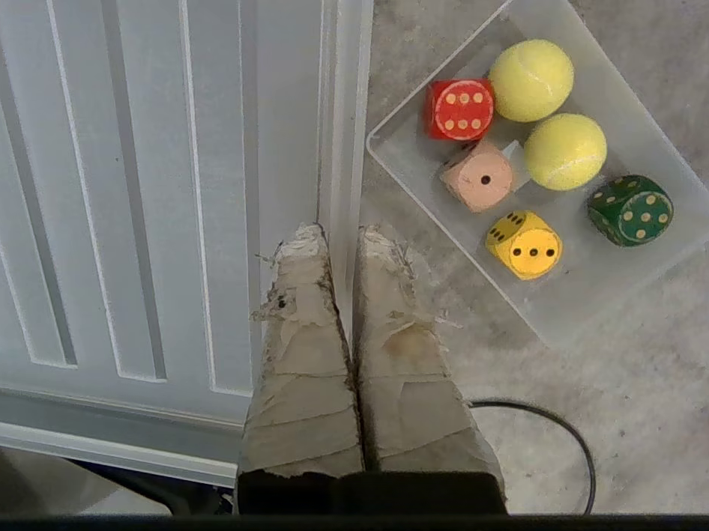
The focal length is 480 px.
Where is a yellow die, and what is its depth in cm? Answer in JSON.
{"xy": [524, 242], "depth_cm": 42.5}
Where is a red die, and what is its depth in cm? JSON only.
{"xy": [457, 117], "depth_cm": 39.5}
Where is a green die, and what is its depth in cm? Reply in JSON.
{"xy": [630, 204], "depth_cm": 41.2}
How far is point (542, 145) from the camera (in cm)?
40.1
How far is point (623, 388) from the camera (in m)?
0.527
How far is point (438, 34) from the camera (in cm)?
42.0
